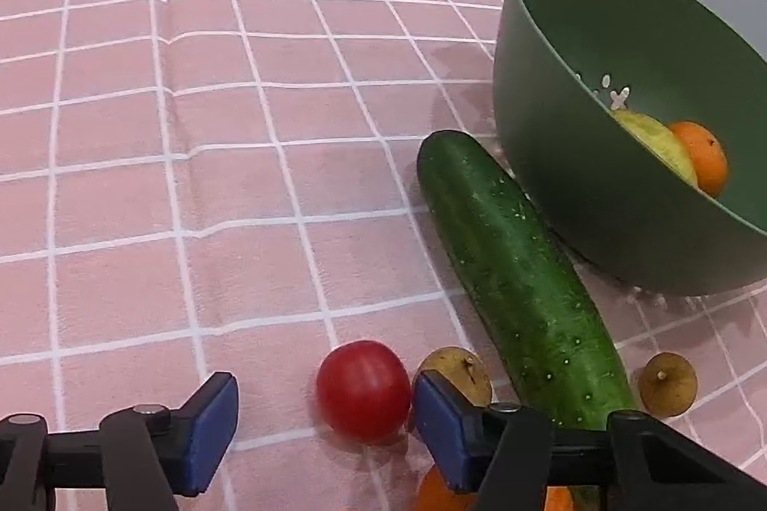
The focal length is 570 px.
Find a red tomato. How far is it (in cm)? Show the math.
Pixel: (362, 378)
Opposite edges: (364, 341), (364, 441)
Apparent size = 441 - 341 = 100 px
Real size ~ 3.1 cm
Distance = focal length * real size / apparent size = 570 * 3.1 / 100 = 17.7 cm
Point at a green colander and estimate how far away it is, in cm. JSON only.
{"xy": [583, 16], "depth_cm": 28.2}
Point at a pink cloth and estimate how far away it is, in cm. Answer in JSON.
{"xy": [78, 133], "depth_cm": 21.9}
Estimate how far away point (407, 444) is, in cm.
17.7
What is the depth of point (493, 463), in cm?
8.2
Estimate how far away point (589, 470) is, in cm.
9.0
